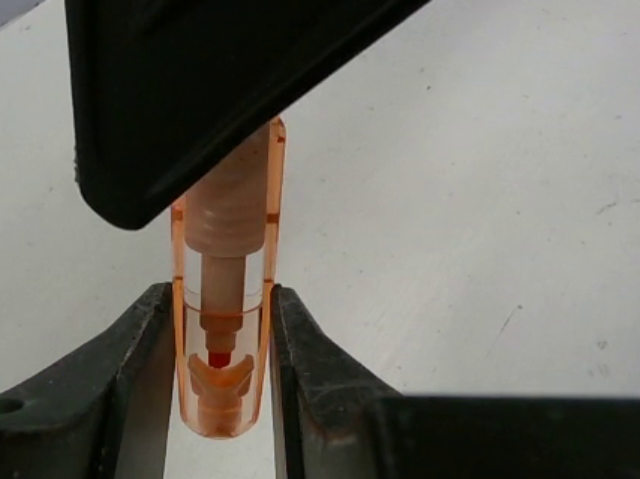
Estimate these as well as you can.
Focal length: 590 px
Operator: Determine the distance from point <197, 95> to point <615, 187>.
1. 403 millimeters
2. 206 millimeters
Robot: 1.
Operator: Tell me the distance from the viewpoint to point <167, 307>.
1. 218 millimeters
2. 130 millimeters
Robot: 2.
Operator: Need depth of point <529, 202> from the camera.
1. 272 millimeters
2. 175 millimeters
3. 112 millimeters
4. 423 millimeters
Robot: 4.
